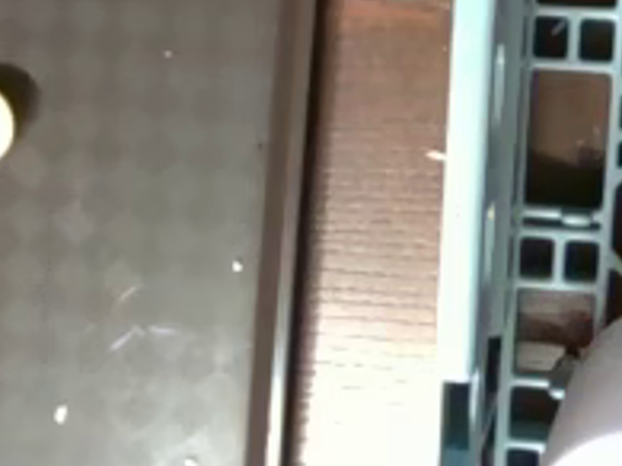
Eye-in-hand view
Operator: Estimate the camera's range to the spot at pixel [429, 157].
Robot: 331 millimetres
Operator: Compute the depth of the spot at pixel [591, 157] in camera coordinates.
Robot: 312 millimetres
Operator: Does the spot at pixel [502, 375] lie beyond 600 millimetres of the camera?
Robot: no
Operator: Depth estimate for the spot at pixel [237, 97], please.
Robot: 339 millimetres
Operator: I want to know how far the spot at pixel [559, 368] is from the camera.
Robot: 324 millimetres
